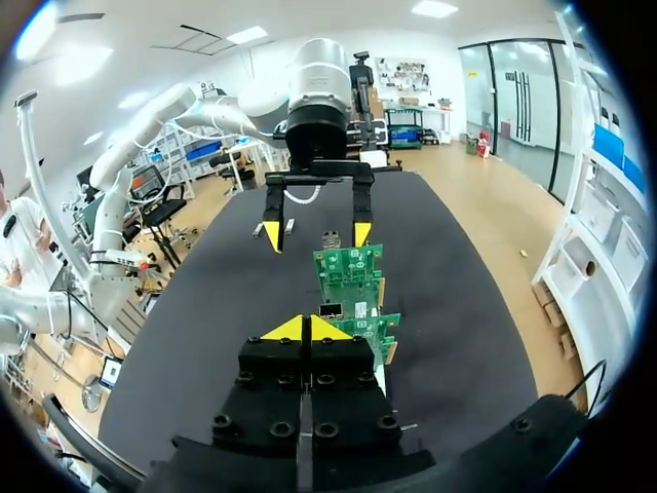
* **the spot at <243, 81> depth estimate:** 3078 mm
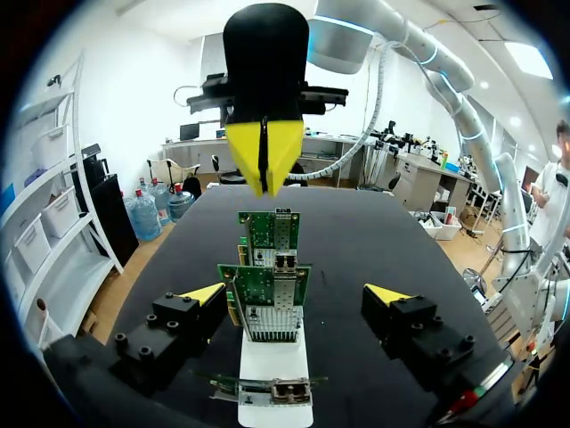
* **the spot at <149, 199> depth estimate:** 1341 mm
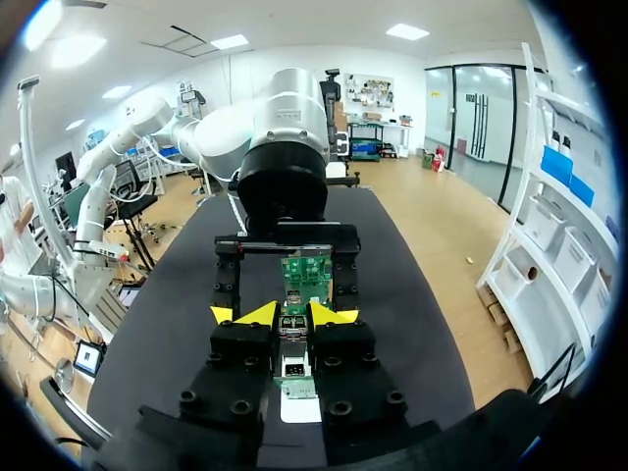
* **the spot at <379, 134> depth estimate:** 3617 mm
